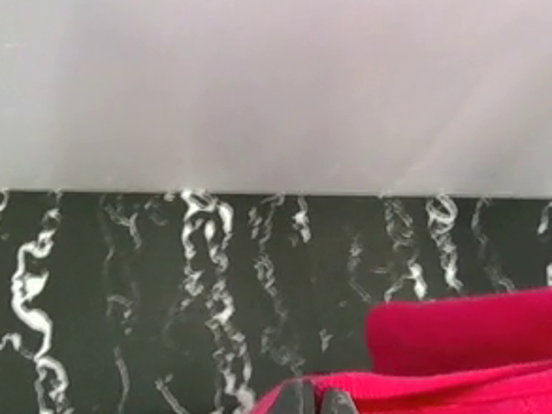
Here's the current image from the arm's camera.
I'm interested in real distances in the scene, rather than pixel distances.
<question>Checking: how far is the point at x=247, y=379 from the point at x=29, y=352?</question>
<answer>157 millimeters</answer>
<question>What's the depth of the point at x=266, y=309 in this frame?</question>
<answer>578 millimeters</answer>
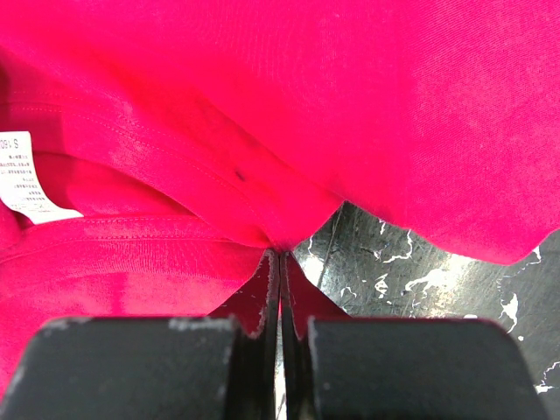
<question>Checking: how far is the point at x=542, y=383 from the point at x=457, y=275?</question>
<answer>81 millimeters</answer>
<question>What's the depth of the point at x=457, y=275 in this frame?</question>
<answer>167 millimeters</answer>
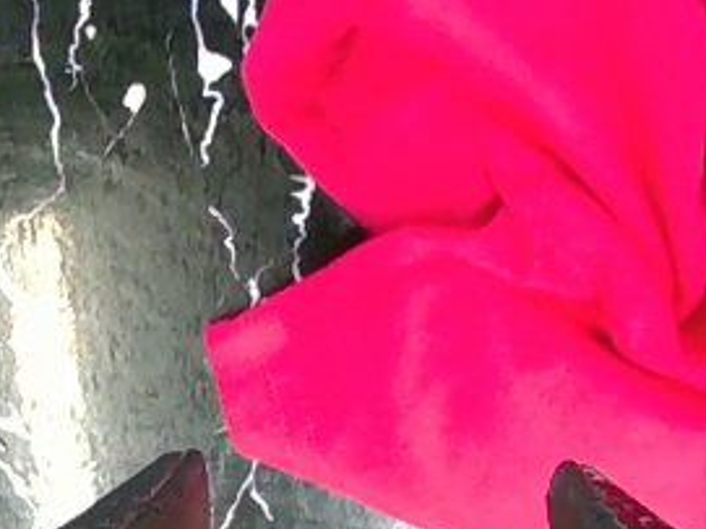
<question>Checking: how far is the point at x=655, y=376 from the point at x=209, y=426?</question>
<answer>116 millimeters</answer>
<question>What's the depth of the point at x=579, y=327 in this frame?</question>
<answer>245 millimeters</answer>
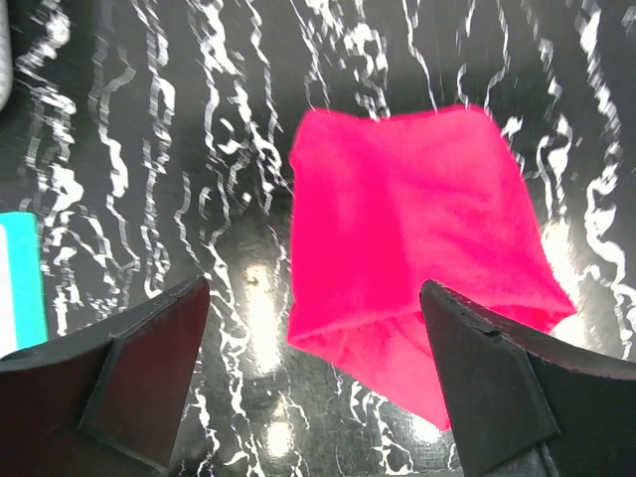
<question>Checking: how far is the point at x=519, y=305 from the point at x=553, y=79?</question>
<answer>205 millimeters</answer>
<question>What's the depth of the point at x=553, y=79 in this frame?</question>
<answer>326 millimeters</answer>
